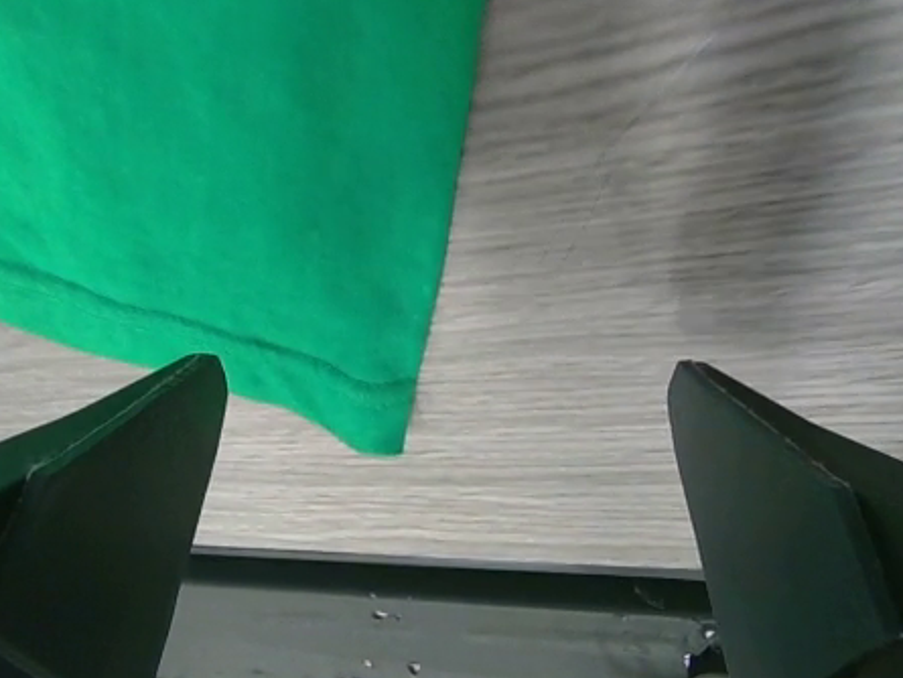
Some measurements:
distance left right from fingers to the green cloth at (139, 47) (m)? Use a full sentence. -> In the left-right direction, the green cloth is displaced from the claw by 0.061 metres to the left.
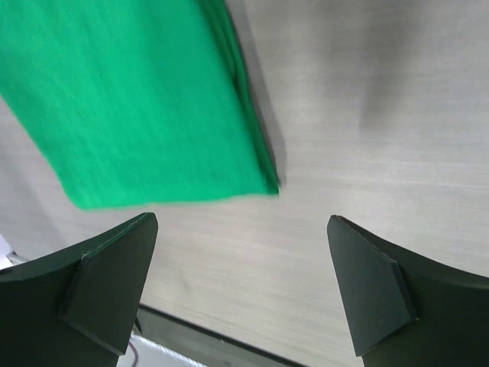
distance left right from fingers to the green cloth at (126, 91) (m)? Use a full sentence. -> In the left-right direction, the green cloth is displaced from the claw by 0.086 metres to the left.
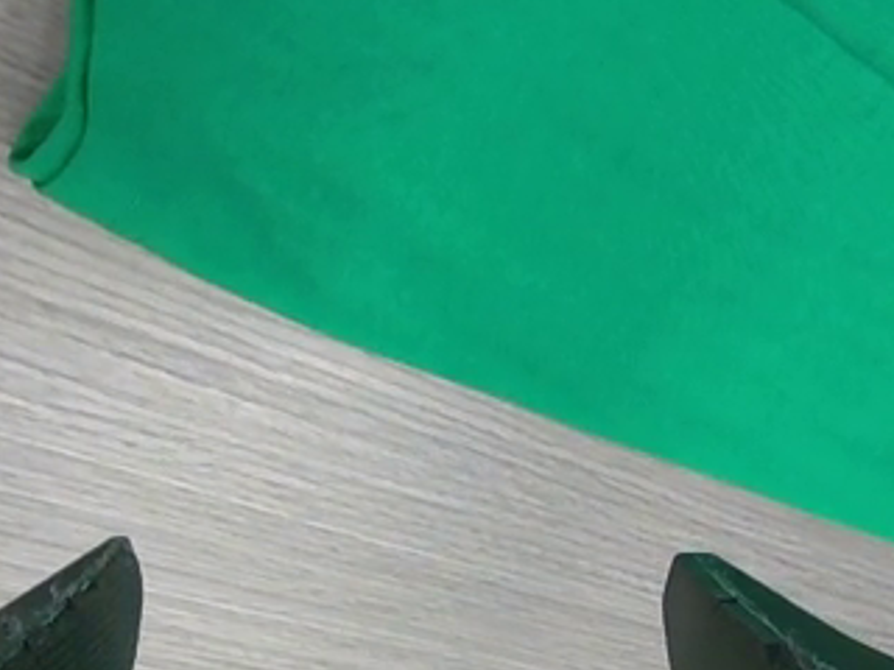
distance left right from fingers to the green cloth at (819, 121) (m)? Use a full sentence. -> In the left-right direction, the green cloth is displaced from the claw by 0.104 metres to the right.
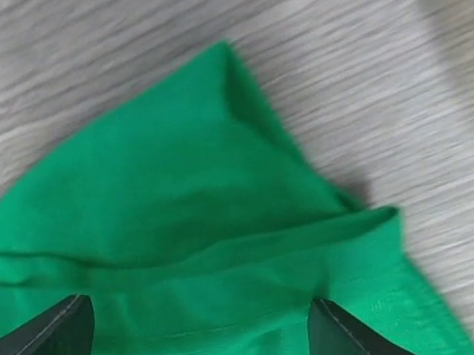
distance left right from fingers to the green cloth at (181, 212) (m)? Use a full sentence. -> In the left-right direction, the green cloth is displaced from the claw by 0.005 metres to the left.
